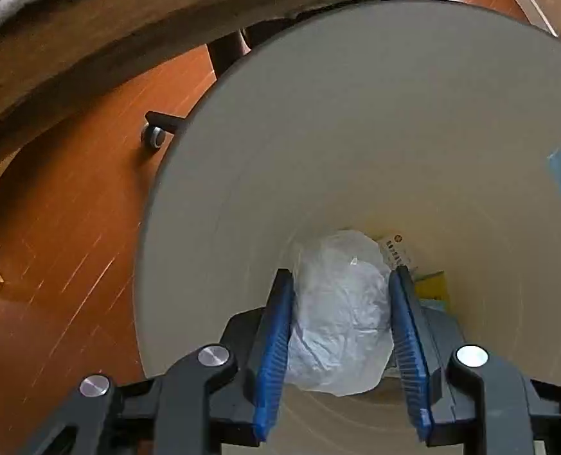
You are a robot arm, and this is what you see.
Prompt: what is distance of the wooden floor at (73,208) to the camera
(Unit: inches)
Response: 35.6 in

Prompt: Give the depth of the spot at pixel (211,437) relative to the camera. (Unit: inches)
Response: 2.4 in

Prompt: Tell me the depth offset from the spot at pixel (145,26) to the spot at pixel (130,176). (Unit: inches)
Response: 33.6 in

